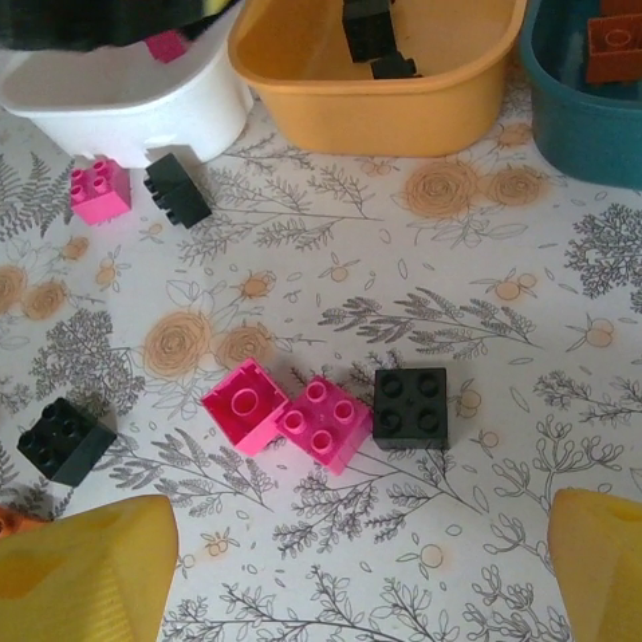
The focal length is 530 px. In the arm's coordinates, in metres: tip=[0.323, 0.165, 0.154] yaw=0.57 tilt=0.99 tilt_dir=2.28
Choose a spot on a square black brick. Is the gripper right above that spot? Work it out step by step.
Square black brick: pixel (412, 406)
Spot straight below the gripper: (436, 578)
Gap right in the picture ≈ -0.002 m
Gap up in the picture ≈ 0.065 m
Picture right, in the arm's axes = (cos(yaw), sin(yaw)) = (cos(0.57), sin(0.57)) = (0.842, 0.540)
Picture up, in the arm's axes = (-sin(yaw), cos(yaw)) = (-0.540, 0.842)
Move = gap right · picture right + gap up · picture up = -0.002 · (0.842, 0.540) + 0.065 · (-0.540, 0.842) = (-0.037, 0.054) m
Goal = tip + move = (0.323, 0.165) + (-0.037, 0.054) = (0.286, 0.219) m
Distance to move = √((-0.037)² + 0.054²) = 0.065 m
Lined up (within 0.02 m)? 0.065 ≥ 0.02, so no
